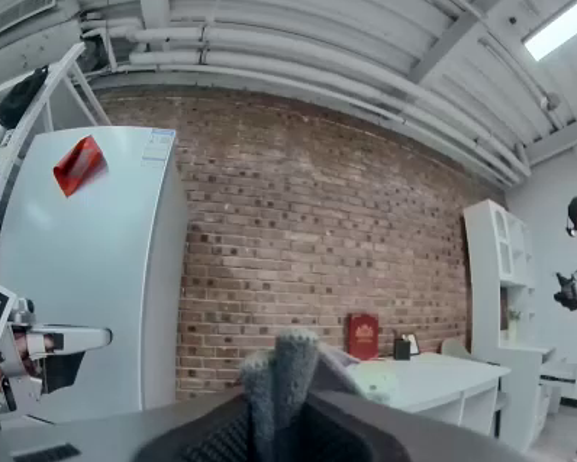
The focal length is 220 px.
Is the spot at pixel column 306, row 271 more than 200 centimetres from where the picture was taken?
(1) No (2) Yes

(1) No

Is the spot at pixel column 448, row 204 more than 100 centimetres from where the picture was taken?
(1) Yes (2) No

(1) Yes

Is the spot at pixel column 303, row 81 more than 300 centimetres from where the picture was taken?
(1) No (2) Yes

(1) No

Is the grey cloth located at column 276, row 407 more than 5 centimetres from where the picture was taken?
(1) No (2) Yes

(2) Yes

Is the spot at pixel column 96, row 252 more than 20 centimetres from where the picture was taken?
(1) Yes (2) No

(1) Yes

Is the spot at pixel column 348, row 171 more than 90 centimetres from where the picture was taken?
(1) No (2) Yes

(2) Yes

